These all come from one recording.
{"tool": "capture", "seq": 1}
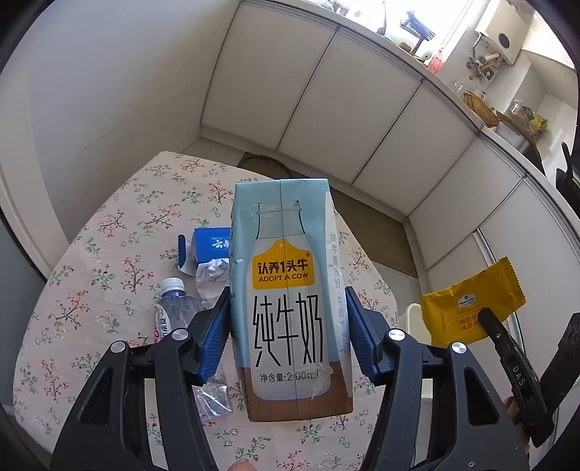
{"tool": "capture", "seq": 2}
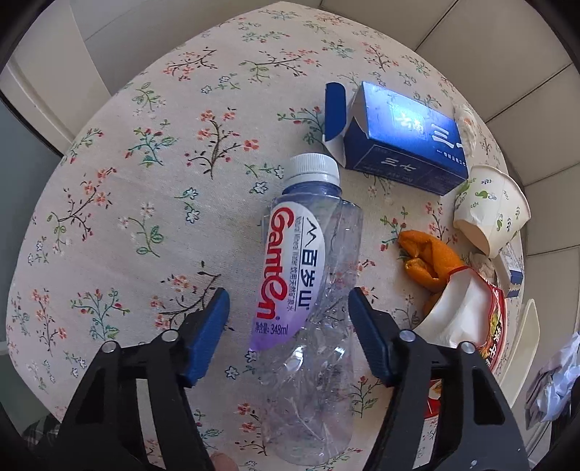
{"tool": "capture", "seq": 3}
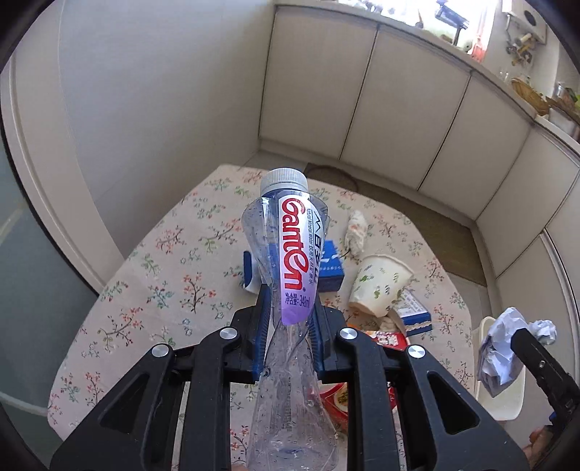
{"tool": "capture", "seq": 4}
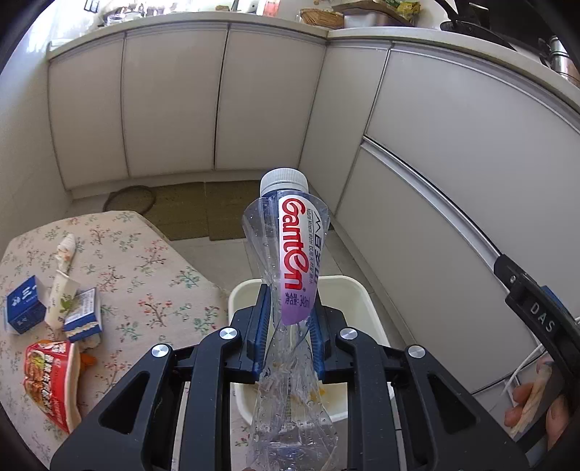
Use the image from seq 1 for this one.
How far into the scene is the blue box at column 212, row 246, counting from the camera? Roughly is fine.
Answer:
about 0.30 meters
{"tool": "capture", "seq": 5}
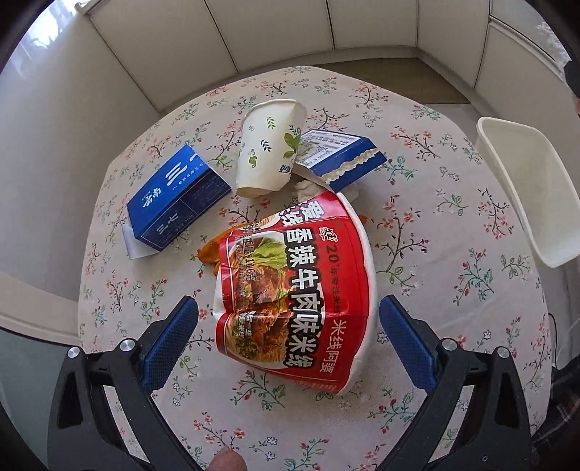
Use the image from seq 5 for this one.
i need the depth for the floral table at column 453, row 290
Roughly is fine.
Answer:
about 0.14 meters
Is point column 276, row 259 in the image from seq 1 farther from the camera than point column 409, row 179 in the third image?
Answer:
no
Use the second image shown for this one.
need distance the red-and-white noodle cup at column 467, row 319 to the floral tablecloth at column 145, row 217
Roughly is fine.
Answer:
about 0.21 meters
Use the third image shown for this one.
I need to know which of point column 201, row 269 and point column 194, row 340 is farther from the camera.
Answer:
point column 201, row 269
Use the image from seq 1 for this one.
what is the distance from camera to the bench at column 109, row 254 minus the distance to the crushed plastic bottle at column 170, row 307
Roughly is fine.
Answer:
about 0.04 meters
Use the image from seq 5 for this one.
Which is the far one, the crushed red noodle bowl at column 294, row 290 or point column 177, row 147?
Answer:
point column 177, row 147
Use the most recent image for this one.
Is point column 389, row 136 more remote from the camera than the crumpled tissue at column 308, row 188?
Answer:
yes
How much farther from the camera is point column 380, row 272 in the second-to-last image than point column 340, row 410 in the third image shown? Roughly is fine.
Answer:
0.44 meters
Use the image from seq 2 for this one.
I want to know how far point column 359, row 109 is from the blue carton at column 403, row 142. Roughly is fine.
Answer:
about 0.04 meters
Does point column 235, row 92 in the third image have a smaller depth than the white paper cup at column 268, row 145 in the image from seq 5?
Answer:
no
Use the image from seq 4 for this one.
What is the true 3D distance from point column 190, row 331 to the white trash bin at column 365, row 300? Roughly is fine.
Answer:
about 0.27 meters
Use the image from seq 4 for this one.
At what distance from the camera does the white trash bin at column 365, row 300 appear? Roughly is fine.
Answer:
about 0.34 meters
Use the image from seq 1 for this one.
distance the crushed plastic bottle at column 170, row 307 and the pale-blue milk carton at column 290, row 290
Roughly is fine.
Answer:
about 0.19 meters
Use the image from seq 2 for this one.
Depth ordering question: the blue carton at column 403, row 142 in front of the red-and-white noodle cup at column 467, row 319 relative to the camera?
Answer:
no
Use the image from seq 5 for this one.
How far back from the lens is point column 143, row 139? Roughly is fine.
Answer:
about 0.32 meters
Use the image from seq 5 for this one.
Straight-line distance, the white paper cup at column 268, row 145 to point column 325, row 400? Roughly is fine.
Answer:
about 0.20 meters
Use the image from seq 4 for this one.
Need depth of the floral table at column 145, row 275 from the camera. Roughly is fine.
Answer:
about 0.30 meters
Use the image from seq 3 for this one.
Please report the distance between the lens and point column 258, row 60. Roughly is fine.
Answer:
about 0.66 meters
